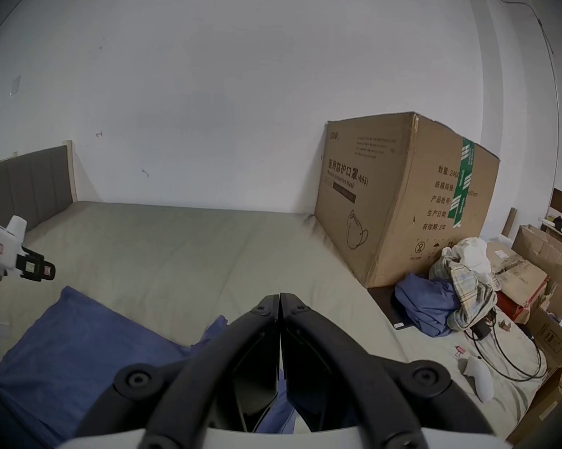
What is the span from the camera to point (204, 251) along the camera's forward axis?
633mm

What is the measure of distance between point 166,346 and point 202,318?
111mm

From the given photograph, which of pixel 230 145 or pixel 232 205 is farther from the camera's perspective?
pixel 232 205

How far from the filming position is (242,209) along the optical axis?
105.0 centimetres

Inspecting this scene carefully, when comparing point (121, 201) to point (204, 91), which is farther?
point (121, 201)

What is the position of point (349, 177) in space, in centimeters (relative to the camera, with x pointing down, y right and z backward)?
(-17.0, 25.2, -69.9)

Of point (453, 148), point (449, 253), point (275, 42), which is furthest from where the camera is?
point (275, 42)

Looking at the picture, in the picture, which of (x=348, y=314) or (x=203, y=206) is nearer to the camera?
(x=348, y=314)

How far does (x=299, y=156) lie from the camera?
3.204ft

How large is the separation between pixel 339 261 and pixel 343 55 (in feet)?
3.28

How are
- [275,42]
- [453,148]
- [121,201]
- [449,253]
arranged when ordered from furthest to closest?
[121,201]
[275,42]
[449,253]
[453,148]

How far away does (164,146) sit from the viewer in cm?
85.7

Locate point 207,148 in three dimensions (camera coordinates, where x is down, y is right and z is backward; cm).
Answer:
(-36.5, -35.8, -89.8)

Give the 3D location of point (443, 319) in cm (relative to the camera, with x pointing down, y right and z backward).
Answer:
(25.4, 41.1, -37.2)

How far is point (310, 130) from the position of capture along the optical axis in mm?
927

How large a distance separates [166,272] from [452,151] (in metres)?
0.86

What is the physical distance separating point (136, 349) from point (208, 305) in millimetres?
198

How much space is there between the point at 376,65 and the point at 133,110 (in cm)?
131.8

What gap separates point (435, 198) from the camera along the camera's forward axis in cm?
45.1

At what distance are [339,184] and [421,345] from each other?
641 mm

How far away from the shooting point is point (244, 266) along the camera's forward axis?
0.59 m

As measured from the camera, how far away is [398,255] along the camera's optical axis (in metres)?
0.52

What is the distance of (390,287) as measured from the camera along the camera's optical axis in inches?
21.98
